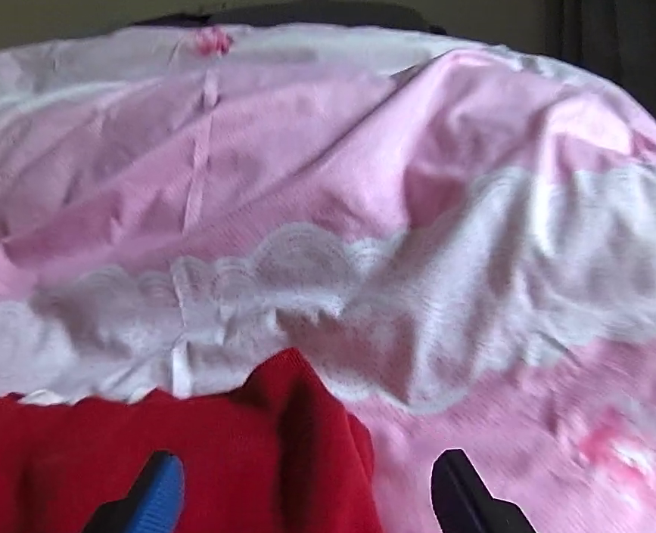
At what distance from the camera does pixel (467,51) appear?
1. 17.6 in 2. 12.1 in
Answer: 1
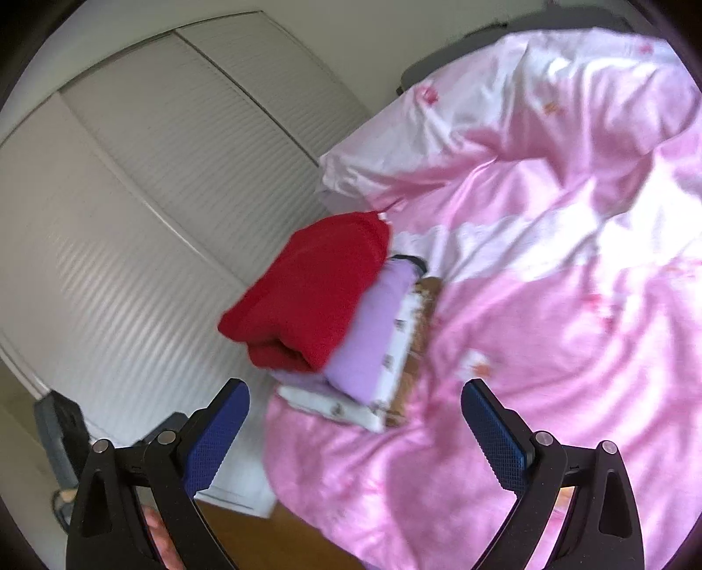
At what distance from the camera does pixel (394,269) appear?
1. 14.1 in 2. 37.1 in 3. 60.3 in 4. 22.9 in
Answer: 1
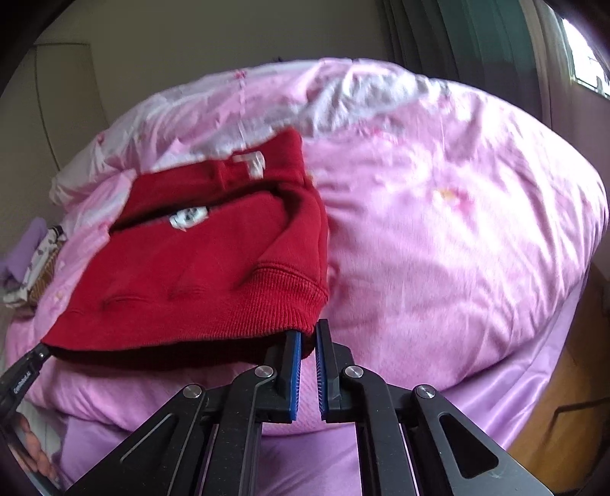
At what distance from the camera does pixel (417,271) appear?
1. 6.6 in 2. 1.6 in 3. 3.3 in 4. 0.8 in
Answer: 1
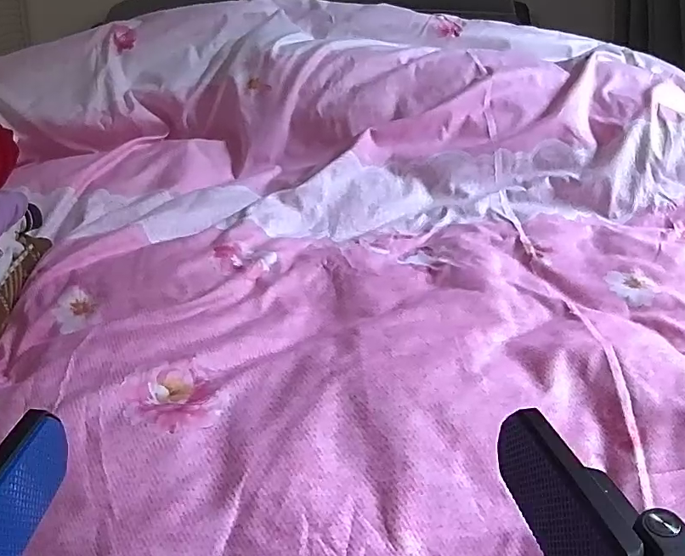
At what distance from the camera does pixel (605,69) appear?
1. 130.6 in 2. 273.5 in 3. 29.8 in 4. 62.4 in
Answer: 3
